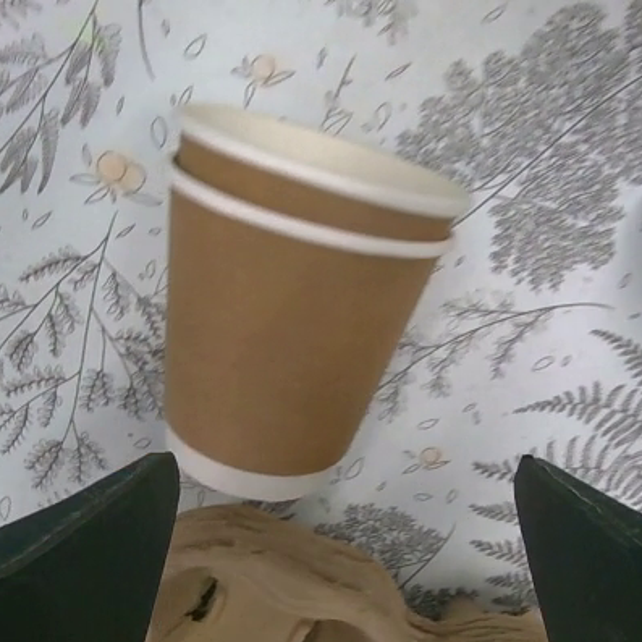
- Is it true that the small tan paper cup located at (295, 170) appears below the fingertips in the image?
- No.
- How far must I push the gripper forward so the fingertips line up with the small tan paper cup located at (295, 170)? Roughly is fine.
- 5 cm.
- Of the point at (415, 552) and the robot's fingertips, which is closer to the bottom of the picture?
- The point at (415, 552).
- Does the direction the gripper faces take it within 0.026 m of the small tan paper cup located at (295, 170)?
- No.
